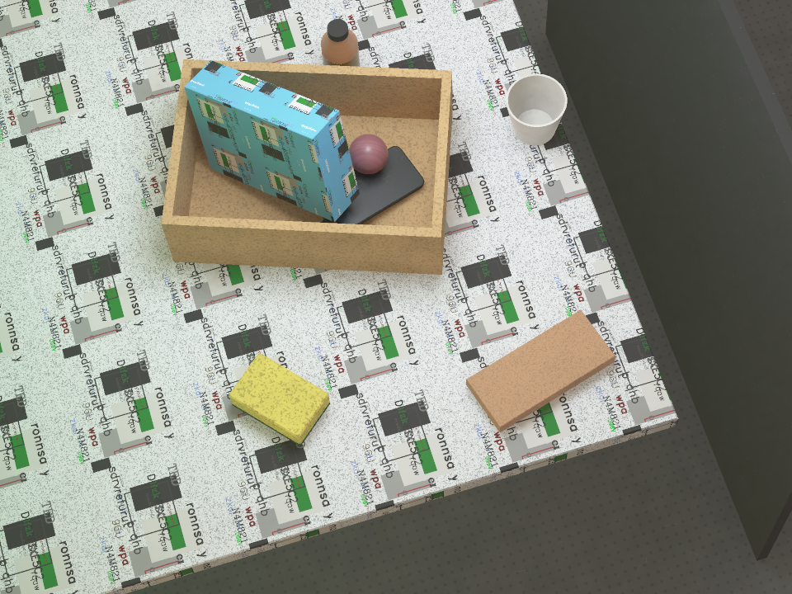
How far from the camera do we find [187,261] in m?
2.644

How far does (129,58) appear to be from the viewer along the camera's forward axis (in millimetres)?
2789

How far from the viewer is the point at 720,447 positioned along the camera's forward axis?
3.393 metres

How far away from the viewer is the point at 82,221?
105.51 inches

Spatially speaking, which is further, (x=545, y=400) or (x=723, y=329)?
(x=723, y=329)

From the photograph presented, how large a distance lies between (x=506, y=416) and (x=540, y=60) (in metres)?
1.459

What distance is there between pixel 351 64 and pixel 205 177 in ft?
0.869

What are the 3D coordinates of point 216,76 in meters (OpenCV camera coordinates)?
(-0.246, -0.303, 2.573)

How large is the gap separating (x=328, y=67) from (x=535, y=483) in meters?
1.109

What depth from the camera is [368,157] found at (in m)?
2.617

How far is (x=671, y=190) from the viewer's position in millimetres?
3212

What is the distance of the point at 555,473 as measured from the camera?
11.329ft

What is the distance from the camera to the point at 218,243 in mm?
2584

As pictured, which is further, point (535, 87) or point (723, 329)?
point (723, 329)

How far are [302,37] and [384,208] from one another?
323 millimetres

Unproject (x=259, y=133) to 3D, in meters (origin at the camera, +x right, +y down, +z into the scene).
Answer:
(-0.185, -0.222, 2.537)
